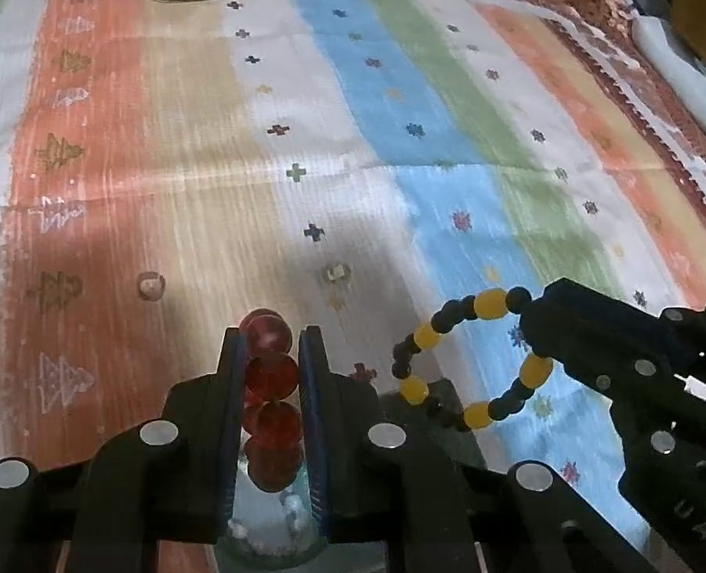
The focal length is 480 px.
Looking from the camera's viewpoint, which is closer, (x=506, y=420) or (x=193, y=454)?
(x=193, y=454)

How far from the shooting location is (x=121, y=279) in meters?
0.296

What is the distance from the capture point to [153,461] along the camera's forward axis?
0.238ft

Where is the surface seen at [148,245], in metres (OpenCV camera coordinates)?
(-0.143, -0.027, 0.316)

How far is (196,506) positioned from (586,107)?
0.749 meters

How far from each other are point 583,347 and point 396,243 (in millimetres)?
253

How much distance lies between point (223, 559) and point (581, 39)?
1026mm

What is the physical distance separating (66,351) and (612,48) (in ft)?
3.616

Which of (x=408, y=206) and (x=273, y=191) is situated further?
(x=408, y=206)

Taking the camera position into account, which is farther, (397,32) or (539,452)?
(397,32)

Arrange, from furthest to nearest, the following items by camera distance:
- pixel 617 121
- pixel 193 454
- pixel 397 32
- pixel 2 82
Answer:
pixel 617 121 → pixel 397 32 → pixel 2 82 → pixel 193 454

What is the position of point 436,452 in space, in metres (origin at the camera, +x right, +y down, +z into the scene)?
(0.015, 0.029, 0.080)

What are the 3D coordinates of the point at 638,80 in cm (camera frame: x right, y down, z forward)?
(61.2, -39.2, 80.6)

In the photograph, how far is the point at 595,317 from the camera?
14.1 cm

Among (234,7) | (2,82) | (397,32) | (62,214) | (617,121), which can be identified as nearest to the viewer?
(62,214)

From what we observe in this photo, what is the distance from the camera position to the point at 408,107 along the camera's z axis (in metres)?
0.487

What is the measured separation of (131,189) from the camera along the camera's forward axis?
0.334 m

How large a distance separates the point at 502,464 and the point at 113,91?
44.8 centimetres

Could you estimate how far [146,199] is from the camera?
33.4 cm

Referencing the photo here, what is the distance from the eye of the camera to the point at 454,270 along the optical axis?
15.18 inches

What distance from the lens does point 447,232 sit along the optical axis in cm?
41.0

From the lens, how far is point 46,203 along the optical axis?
30.1 cm

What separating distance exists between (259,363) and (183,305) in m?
0.205
